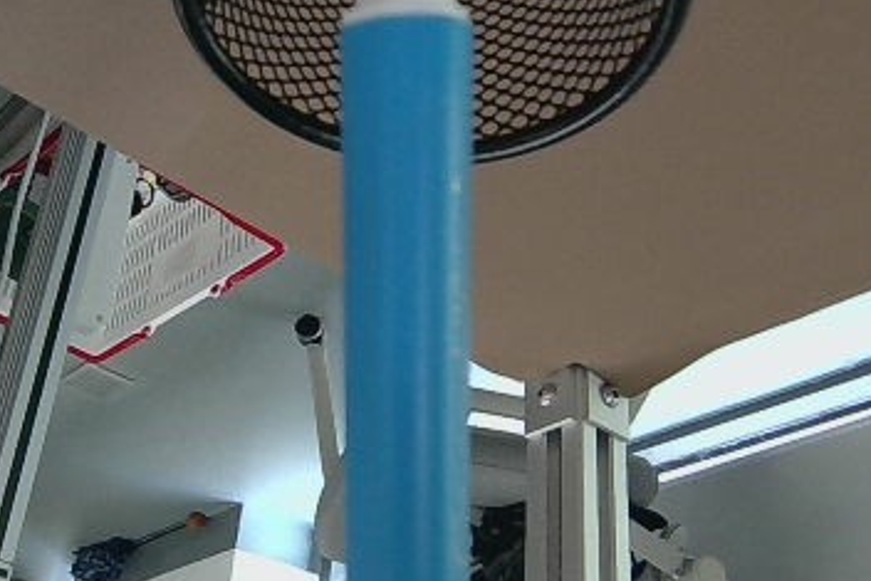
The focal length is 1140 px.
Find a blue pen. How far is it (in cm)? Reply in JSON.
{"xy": [404, 404], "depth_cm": 10.7}
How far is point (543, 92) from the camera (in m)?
0.230
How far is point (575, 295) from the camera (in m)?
0.439
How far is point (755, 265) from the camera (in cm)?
41.1
